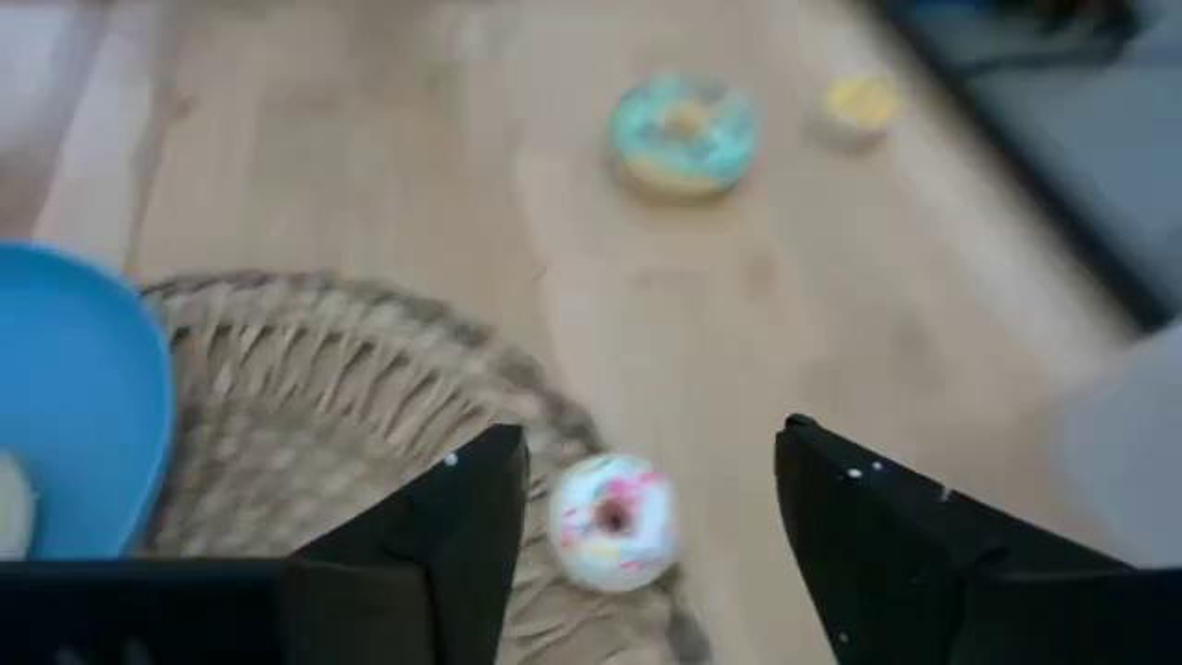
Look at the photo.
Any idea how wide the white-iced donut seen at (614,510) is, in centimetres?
4.5

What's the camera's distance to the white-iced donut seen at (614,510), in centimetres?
21.4

